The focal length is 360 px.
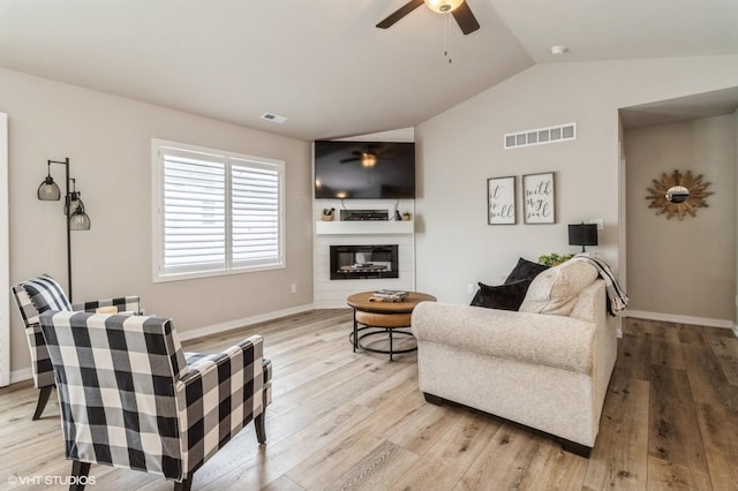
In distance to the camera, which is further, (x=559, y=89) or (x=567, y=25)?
(x=559, y=89)

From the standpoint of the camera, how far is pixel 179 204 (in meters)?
4.01

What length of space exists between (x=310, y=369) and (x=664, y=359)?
11.0 ft

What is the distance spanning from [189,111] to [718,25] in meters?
5.05

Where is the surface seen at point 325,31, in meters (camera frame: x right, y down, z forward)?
(-0.37, -1.82, 3.04)

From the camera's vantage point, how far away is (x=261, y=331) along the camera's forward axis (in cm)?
439

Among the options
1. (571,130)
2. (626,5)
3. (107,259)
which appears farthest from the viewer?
(571,130)

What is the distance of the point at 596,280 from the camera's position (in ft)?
8.49

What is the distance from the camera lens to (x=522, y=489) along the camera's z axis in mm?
1717

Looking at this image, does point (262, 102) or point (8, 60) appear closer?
point (8, 60)

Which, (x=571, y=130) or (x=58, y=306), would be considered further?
(x=571, y=130)

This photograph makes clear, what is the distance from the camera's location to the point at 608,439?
6.95 ft

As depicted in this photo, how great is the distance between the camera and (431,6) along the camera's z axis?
2414 millimetres

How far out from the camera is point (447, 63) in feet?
12.9

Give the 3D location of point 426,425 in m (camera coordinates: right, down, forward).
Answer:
(0.36, 1.15, 2.28)

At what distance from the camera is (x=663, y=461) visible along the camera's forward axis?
6.25 feet

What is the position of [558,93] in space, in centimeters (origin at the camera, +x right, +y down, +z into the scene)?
(227, -181, 428)

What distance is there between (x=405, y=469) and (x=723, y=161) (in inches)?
209

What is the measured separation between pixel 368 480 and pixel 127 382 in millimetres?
1205

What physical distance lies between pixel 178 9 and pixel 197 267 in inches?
104

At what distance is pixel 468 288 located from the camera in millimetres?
5039

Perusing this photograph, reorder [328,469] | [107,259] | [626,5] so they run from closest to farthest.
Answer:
[328,469] < [626,5] < [107,259]

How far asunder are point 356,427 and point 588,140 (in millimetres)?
3957
